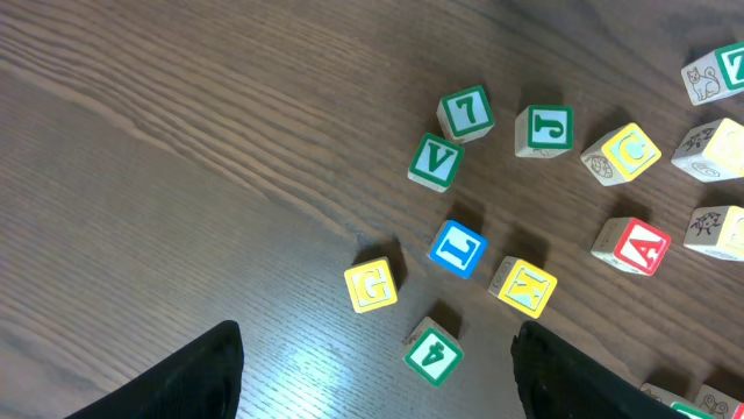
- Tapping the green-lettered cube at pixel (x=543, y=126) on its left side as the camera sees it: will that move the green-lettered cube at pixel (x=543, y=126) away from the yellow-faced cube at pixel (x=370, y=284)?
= yes
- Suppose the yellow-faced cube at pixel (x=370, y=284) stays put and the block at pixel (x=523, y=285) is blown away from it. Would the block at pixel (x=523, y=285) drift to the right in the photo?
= yes
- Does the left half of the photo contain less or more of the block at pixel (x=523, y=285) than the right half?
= less
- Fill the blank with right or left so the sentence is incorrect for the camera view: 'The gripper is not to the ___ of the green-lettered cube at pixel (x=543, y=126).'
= left
